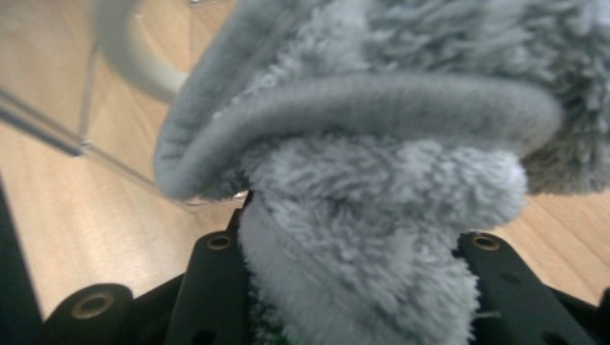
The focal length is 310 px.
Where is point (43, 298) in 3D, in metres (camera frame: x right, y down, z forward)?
(-0.131, 0.063, 0.156)

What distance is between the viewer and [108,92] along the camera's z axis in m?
0.20

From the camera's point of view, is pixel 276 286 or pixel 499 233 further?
pixel 499 233

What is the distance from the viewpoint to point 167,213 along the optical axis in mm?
167

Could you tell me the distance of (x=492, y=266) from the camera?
0.07 meters

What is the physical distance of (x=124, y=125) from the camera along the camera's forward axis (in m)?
0.19

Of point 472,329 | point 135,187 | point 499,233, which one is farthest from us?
point 135,187

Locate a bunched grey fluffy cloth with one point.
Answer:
(374, 178)

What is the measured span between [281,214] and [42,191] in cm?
18.2

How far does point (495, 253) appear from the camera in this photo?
7.3cm

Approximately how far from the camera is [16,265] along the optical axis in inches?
6.42

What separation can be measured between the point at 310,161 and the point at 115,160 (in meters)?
0.16

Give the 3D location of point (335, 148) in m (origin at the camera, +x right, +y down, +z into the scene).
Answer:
(0.006, -0.005, 0.062)

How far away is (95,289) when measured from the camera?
0.07 m

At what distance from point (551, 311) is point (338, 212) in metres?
0.04

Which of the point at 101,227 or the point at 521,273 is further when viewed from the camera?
the point at 101,227

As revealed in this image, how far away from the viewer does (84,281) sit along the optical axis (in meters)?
0.16
